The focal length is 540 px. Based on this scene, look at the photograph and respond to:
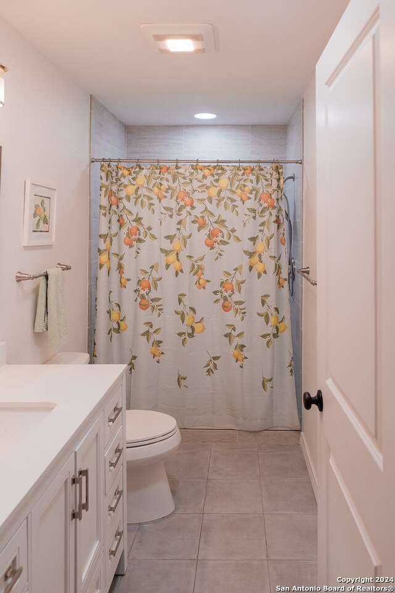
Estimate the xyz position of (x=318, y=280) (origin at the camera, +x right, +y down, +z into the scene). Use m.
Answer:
(0.38, -0.05, 1.69)

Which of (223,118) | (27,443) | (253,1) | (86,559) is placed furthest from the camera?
(223,118)

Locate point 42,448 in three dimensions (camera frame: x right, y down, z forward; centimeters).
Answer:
(-40, 39, 136)

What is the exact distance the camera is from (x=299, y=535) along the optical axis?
2.56m

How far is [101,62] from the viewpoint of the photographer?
294 centimetres

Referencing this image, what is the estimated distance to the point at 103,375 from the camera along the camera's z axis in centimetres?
209

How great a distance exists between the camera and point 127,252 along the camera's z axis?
3754 mm

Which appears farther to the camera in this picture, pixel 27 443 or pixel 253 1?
pixel 253 1

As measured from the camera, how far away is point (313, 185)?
3.15 meters

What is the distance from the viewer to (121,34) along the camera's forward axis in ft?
8.33

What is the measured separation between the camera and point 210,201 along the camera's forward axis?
371cm

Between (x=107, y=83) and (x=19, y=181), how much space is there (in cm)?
114

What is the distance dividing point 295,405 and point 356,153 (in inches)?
113

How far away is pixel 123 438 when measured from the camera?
223 centimetres

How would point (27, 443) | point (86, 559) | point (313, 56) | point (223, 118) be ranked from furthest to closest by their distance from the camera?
point (223, 118) > point (313, 56) > point (86, 559) > point (27, 443)

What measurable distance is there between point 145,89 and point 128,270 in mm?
1199

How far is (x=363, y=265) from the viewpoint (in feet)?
3.76

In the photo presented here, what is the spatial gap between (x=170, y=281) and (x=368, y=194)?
2719mm

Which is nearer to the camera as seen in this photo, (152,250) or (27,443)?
(27,443)

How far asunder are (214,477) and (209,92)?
2447 millimetres

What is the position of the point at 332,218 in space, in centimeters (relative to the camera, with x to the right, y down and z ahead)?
(37, -21, 146)

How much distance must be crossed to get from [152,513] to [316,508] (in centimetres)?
86
